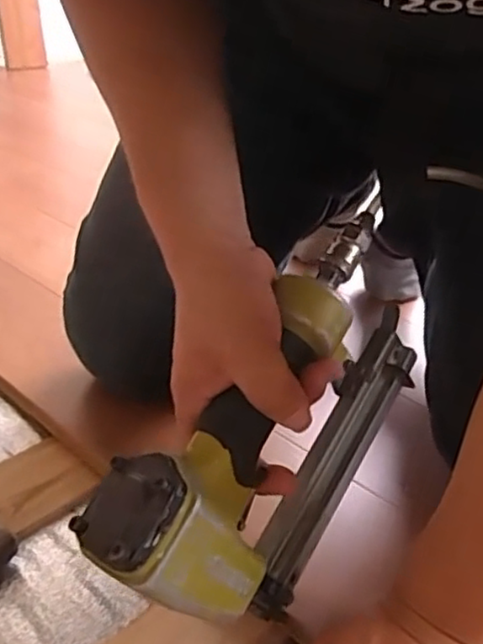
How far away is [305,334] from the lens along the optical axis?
0.382 m

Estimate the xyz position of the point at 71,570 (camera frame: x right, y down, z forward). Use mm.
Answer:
(-122, 179, 475)

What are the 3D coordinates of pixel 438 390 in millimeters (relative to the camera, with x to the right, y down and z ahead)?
(159, 55, 539)

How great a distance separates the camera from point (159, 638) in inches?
16.66

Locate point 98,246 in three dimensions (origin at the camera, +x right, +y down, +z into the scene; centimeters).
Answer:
(-12.5, -6.6, 58.9)

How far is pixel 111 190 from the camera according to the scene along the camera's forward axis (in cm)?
60.3

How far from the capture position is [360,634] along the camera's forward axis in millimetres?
366

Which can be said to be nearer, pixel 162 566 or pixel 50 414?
pixel 162 566

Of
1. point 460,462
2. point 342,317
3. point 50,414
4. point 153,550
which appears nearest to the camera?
point 153,550

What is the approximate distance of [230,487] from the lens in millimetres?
360

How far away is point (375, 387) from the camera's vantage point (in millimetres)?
462

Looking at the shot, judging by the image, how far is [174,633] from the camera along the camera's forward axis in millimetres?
424

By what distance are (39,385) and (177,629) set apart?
30.9cm

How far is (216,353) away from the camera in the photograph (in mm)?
355

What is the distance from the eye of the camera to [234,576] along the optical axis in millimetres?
348

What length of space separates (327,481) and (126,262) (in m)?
0.262

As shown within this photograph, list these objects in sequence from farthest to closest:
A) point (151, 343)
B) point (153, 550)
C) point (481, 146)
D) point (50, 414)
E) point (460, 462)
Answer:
point (50, 414), point (151, 343), point (481, 146), point (460, 462), point (153, 550)

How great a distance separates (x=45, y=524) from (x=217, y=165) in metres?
0.311

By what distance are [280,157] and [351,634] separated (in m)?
0.413

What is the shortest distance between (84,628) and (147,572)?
16.8cm

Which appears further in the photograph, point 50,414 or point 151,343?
point 50,414

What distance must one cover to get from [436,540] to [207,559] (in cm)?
12.5

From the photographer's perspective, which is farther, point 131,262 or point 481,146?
point 131,262
